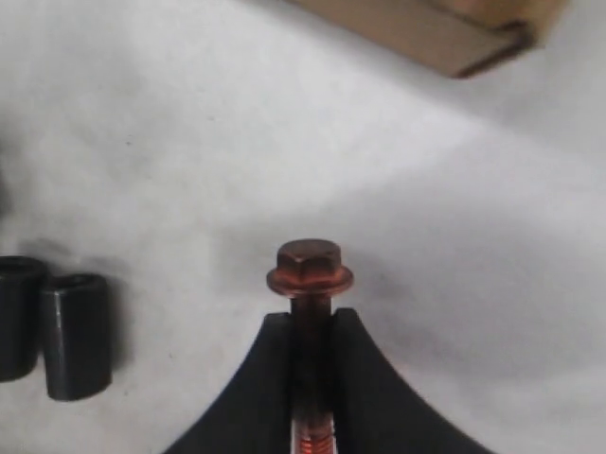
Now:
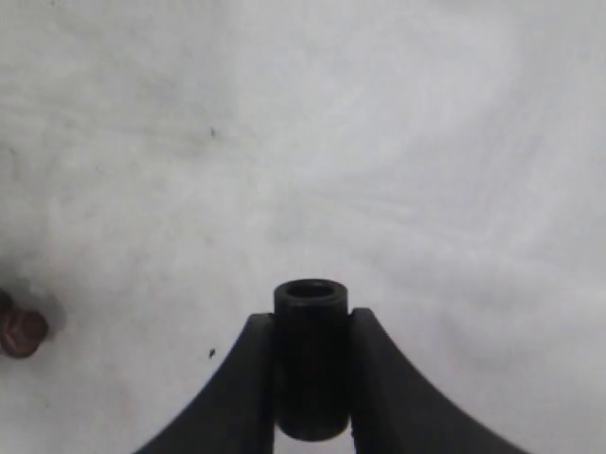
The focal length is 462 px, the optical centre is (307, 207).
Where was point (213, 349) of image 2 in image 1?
out of view
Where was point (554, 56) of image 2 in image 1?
out of view
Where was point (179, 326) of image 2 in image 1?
out of view
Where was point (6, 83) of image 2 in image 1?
[67, 245]
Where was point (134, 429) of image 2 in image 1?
out of view
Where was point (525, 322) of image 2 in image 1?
out of view
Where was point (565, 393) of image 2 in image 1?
out of view
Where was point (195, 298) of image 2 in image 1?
out of view
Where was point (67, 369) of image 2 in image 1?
out of view
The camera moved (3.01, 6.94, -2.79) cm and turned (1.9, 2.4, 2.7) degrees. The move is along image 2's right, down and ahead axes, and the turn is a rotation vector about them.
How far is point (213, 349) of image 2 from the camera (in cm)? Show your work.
In image 1: out of view, so can't triangulate
Depth ≈ 19.2 cm
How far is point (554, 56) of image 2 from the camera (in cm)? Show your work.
In image 1: out of view, so can't triangulate
Depth ≈ 17.2 cm
